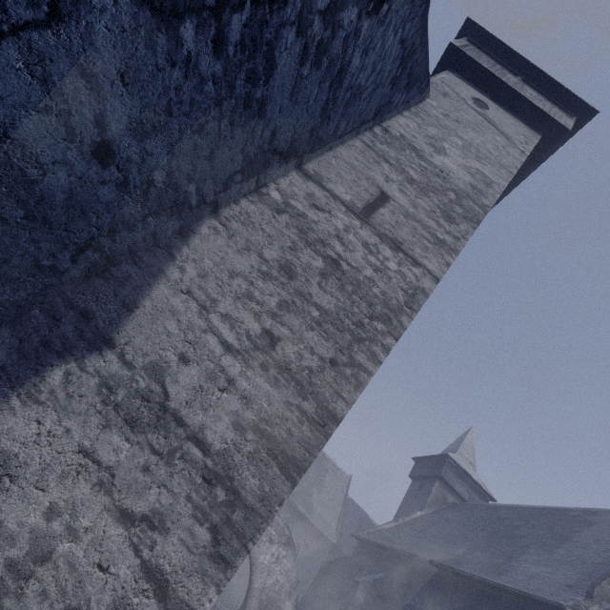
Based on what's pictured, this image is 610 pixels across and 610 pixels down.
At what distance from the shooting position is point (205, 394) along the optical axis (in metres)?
2.53

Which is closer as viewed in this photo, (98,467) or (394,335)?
(98,467)

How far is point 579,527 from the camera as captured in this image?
40.6ft

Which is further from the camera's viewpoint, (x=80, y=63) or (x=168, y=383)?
(x=168, y=383)

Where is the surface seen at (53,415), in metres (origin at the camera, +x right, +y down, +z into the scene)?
(-1.79, 0.79, 2.18)

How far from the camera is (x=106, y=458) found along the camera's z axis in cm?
214

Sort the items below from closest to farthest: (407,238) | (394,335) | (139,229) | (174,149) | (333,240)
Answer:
(174,149) < (139,229) < (394,335) < (333,240) < (407,238)

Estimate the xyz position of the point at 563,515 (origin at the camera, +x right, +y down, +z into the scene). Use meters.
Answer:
(11.86, 9.64, 13.98)

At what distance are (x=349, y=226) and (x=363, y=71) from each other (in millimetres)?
1972

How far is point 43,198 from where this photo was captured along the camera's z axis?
6.40 ft

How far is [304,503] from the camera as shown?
26312 mm

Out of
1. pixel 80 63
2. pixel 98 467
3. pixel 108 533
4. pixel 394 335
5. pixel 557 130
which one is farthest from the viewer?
pixel 557 130

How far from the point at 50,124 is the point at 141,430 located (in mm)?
2044

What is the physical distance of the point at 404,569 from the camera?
14.1 metres

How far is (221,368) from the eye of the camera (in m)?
2.67

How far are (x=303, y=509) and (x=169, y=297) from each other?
28701 millimetres

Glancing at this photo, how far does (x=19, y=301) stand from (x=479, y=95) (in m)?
10.4

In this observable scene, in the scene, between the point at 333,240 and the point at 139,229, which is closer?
the point at 139,229

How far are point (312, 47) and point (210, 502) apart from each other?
400 centimetres

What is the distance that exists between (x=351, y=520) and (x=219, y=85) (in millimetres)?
34590

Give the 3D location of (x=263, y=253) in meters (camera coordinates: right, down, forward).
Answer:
(-0.47, -0.58, 3.43)

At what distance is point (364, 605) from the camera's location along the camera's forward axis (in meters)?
13.6

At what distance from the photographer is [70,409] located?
7.29 feet
